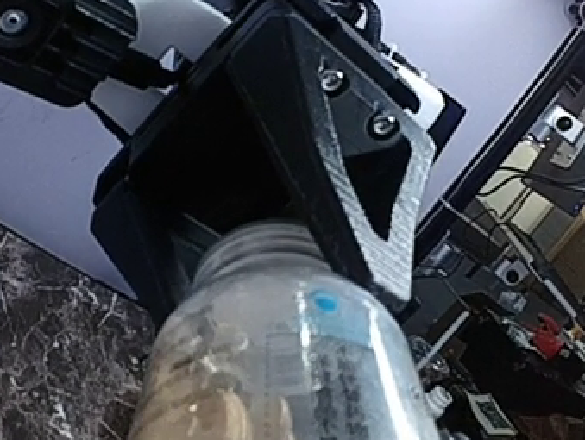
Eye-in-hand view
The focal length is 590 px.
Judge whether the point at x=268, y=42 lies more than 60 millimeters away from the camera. yes
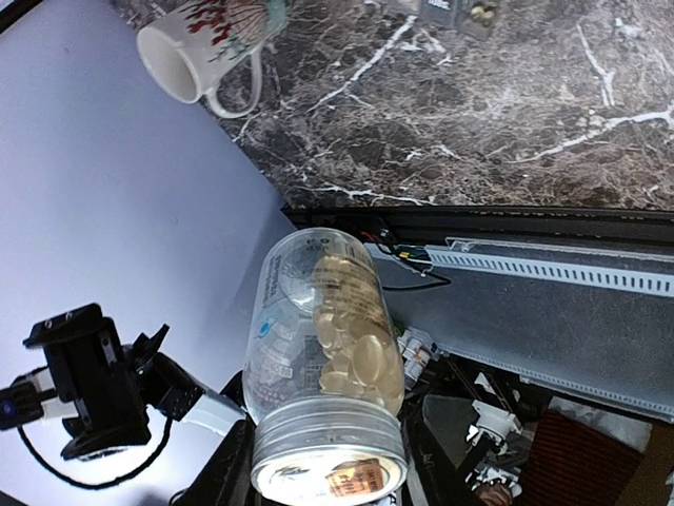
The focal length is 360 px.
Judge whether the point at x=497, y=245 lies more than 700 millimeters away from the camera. no
